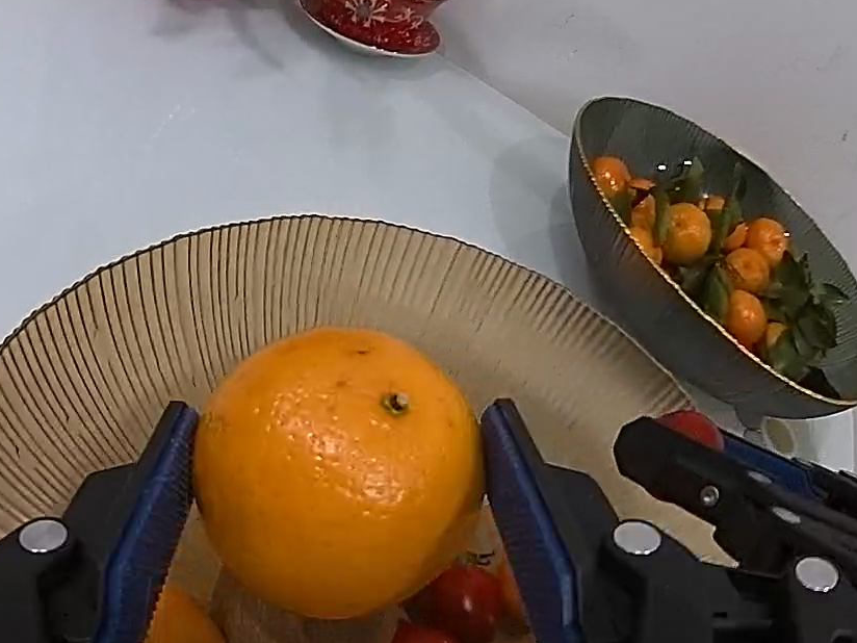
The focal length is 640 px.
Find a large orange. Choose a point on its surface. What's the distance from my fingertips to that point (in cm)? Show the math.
Where the fingertips would meet: at (335, 422), depth ≈ 13.1 cm
Large orange: at (341, 466), depth ≈ 9.3 cm
Forward = object depth - fingertip depth = 9.3 - 13.1 = -3.8 cm
Right of the fingertips ≈ 0.1 cm
Down from the fingertips ≈ -0.3 cm
Total distance = √(forward² + right² + down²) = √((-3.8)² + 0.1² + (-0.3)²) = 3.8 cm
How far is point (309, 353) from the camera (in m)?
0.11
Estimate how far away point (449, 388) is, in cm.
11.1
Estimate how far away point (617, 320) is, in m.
0.35
